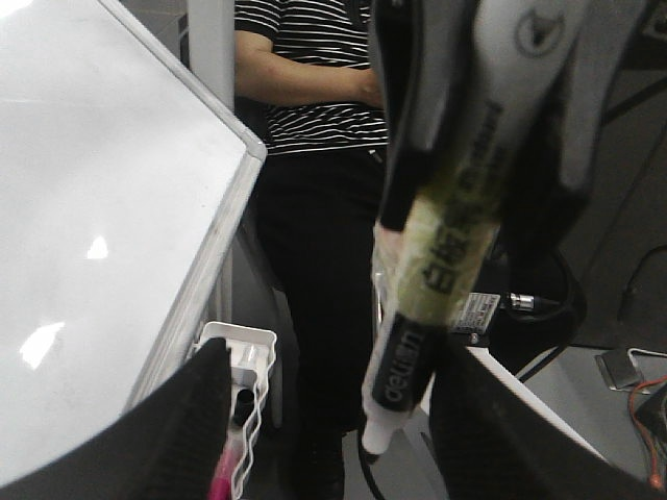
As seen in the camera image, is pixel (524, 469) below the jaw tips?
Yes.
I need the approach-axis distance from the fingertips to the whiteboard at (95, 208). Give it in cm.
Ignoring sideways offset, the whiteboard at (95, 208) is ahead of the fingertips along the approach axis by 19.2 centimeters.
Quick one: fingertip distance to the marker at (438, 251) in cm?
Distance from the claw tips to the marker at (438, 251) is estimated at 4.4 centimeters.
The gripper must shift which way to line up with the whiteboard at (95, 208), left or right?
The lateral correction needed for the whiteboard at (95, 208) is to the left.
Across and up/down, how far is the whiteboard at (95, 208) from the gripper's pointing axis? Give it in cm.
Aligning the claw with the whiteboard at (95, 208) in the end effector's frame takes 13.7 centimeters left and 2.3 centimeters down.
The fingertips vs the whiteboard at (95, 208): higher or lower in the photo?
The fingertips are lower in the photo.
